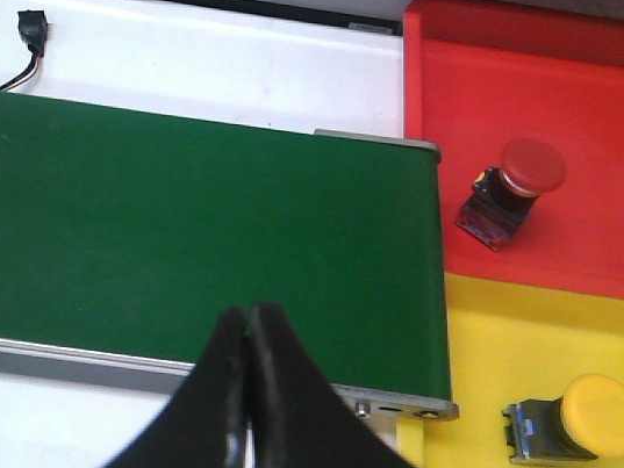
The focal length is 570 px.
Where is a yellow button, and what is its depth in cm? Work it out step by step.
Pixel: (594, 396)
Opposite edges: (592, 374), (592, 451)
Apparent size = 451 - 374 = 77 px
Actual size: about 3.5 cm
Distance = focal length * actual size / apparent size = 570 * 3.5 / 77 = 25.9 cm
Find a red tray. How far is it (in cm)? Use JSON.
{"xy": [499, 73], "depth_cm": 48.2}
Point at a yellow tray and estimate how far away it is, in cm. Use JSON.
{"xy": [524, 340], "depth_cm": 35.8}
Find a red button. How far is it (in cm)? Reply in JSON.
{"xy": [532, 164], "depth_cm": 33.8}
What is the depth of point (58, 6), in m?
0.486
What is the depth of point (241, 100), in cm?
44.9
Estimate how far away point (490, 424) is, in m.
0.332
